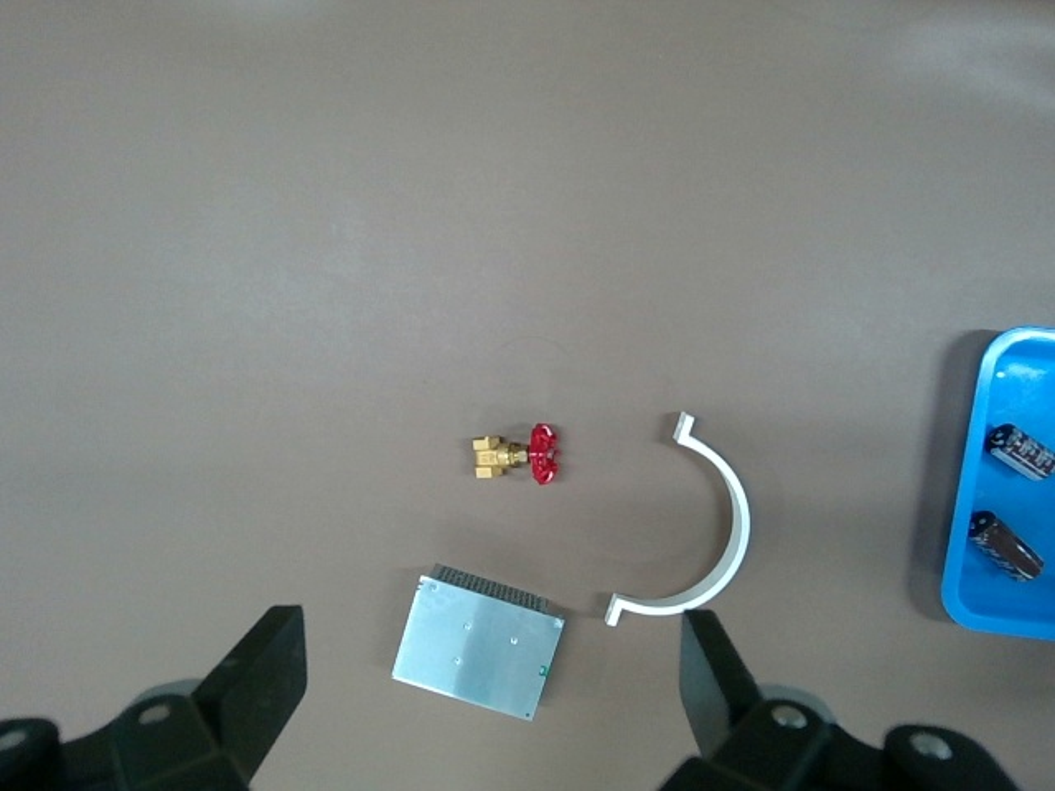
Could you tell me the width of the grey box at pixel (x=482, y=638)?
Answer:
13.0 cm
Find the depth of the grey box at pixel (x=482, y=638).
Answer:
55.1 cm
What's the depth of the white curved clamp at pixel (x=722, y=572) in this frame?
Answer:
55.6 cm
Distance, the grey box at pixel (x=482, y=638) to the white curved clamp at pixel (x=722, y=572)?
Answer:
21.7 cm
